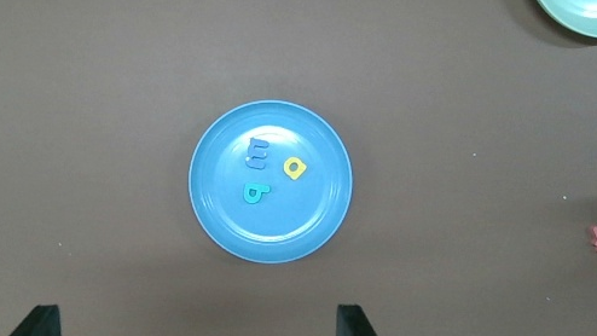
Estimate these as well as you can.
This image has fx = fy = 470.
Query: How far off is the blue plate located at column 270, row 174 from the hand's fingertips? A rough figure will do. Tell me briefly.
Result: It measures 426 mm.
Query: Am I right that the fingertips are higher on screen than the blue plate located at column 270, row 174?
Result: No.
